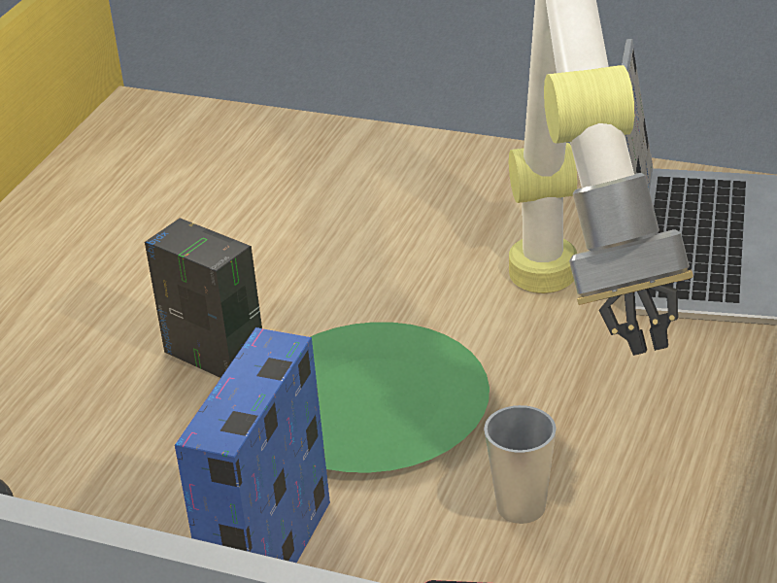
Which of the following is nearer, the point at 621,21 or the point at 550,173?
the point at 550,173

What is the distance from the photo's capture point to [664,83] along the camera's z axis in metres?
3.972

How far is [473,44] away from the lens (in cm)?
420.6

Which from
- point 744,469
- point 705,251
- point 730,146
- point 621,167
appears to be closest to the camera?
point 621,167

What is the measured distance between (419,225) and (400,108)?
6.460ft

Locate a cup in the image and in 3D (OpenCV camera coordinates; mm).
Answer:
(521, 467), at (126, 168, 1519)

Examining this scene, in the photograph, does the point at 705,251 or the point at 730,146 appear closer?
the point at 705,251

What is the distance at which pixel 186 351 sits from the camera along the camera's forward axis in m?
1.803

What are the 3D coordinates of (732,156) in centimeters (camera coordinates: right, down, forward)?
(79.2, -31.0, 367.0)

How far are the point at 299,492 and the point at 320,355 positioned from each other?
29.7 centimetres

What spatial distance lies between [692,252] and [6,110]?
90.9 cm

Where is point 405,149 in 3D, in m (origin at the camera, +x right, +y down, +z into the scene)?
(0.023, -0.194, 2.172)

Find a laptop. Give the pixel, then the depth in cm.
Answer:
(711, 230), 194.6 cm

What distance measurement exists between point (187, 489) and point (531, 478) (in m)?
0.339

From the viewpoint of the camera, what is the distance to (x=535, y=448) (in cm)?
150.8

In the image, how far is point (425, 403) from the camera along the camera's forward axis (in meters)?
1.725

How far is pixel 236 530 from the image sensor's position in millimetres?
1414

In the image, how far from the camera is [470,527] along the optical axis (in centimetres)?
157.4

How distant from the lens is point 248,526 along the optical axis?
4.635ft
